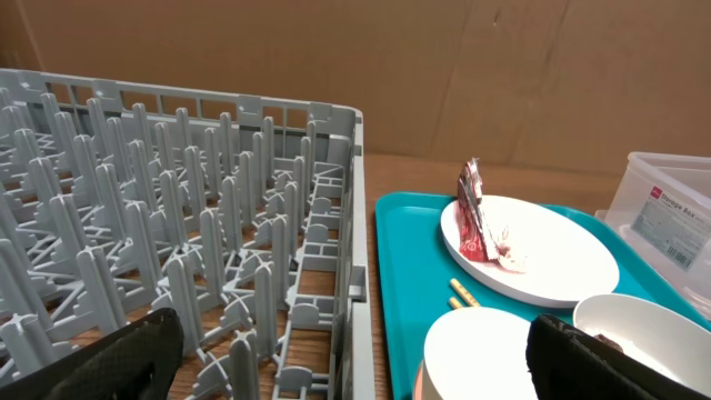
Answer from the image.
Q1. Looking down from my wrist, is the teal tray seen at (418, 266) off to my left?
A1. no

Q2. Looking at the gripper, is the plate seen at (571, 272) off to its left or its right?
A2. The plate seen at (571, 272)? right.

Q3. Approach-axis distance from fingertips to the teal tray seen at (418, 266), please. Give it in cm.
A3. I'd say 23.4 centimetres.

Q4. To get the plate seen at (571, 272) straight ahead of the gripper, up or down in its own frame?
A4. To aim directly at the plate seen at (571, 272), the end effector must shift, in its own frame, down.

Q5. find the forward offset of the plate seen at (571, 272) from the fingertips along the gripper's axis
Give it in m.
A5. Looks like 0.239 metres.

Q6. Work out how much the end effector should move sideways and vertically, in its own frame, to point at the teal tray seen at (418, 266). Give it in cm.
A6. It's 6.4 centimetres to the right and 15.2 centimetres down.

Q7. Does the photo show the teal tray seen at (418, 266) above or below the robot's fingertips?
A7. In the photo, the teal tray seen at (418, 266) is above the robot's fingertips.

